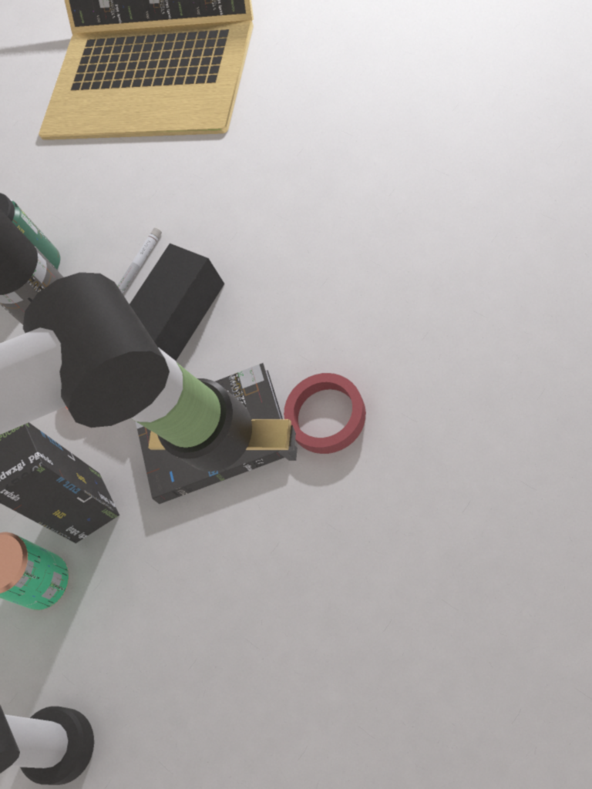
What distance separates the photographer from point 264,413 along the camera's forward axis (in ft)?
3.69

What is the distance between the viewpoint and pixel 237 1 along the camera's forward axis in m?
1.43

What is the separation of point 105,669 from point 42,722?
10.5 centimetres

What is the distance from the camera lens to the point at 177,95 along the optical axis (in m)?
1.41

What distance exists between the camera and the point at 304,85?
1.36 meters

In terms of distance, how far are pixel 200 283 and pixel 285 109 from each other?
1.147 feet

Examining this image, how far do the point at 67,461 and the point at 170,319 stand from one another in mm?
236

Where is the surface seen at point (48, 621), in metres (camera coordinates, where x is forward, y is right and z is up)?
(1.109, -0.312, -0.286)

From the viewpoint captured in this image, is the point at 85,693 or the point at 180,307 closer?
the point at 85,693

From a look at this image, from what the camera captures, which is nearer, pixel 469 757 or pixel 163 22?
pixel 469 757

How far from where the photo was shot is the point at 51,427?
122.7 cm

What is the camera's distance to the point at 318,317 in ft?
3.90

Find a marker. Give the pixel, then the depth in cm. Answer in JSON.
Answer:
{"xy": [139, 260], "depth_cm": 129.2}

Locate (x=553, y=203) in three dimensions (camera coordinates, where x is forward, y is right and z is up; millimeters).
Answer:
(1169, 342, 254)

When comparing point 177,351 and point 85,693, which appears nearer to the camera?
point 85,693

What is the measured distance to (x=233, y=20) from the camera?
4.741 ft

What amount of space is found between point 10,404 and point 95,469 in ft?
2.30

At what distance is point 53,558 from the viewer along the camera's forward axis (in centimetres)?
110.1
